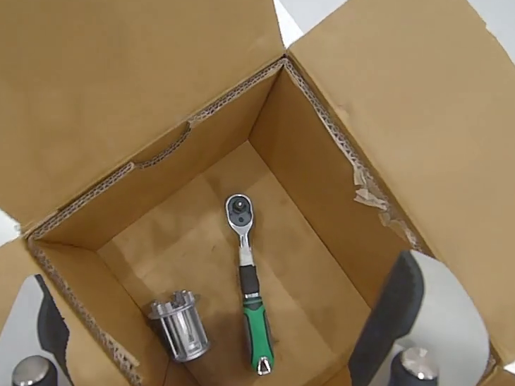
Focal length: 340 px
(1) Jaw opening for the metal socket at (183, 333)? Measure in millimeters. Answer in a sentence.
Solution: The real-world width of the metal socket at (183, 333) is close to 44 mm.
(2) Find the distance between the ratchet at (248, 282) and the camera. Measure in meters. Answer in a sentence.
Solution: Looking through the camera, the ratchet at (248, 282) is about 0.380 m away.
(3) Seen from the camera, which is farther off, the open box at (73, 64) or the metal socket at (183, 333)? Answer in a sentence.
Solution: Of the open box at (73, 64) and the metal socket at (183, 333), the one with the larger depth is the metal socket.
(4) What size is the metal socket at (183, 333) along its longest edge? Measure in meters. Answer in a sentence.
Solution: Judging from the image, the metal socket at (183, 333) is about 0.065 m long.
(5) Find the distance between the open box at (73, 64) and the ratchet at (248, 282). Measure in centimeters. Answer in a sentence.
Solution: The Euclidean distance from the open box at (73, 64) to the ratchet at (248, 282) measures 26.4 cm.
